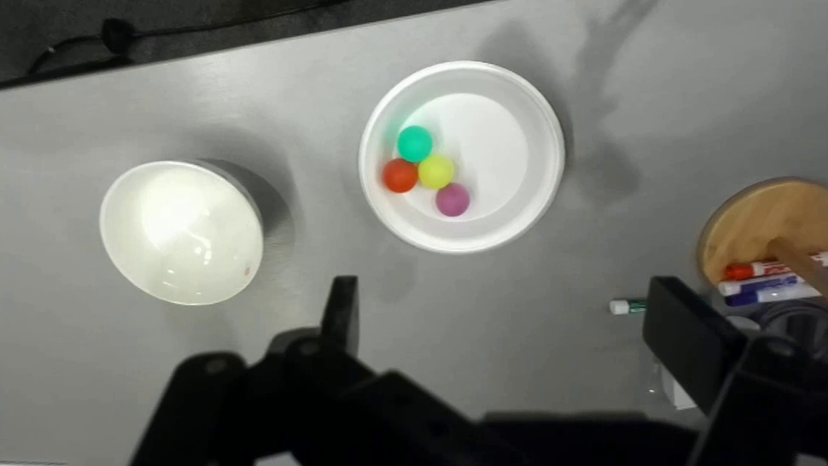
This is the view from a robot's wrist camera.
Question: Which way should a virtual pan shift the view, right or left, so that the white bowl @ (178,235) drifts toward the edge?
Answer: right

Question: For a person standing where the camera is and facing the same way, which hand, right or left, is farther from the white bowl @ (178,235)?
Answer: right

